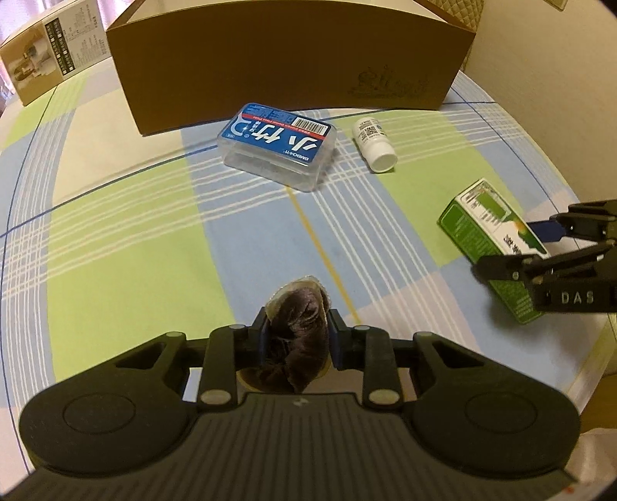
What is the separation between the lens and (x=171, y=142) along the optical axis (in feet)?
0.773

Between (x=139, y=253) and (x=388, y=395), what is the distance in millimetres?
188

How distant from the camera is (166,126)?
235 mm

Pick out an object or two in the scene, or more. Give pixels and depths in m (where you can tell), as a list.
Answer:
- carton [482,227]: 0.178 m
- open brown cardboard box [289,58]: 0.207 m
- printed product box [50,69]
- dark brown velvet scrunchie [299,314]: 0.129 m
- white bottle [374,145]: 0.220 m
- blue label [278,145]: 0.200 m

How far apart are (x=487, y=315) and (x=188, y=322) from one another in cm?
21.4

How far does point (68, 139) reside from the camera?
23.4 cm

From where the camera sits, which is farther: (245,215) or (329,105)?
(329,105)

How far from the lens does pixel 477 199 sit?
7.51 inches

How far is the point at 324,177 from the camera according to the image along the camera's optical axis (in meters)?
0.230

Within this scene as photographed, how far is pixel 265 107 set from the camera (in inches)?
8.71

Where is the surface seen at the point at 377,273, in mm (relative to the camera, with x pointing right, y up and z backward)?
(52, -19, -192)

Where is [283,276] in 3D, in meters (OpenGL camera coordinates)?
(-0.011, -0.021, -0.187)

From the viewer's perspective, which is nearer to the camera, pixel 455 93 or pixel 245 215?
pixel 245 215

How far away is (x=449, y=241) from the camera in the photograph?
0.687 ft

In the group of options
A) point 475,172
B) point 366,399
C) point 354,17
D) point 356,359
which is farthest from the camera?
point 475,172

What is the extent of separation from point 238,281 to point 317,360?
0.081 meters

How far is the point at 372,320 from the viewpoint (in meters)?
0.176

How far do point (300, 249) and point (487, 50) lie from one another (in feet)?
3.239
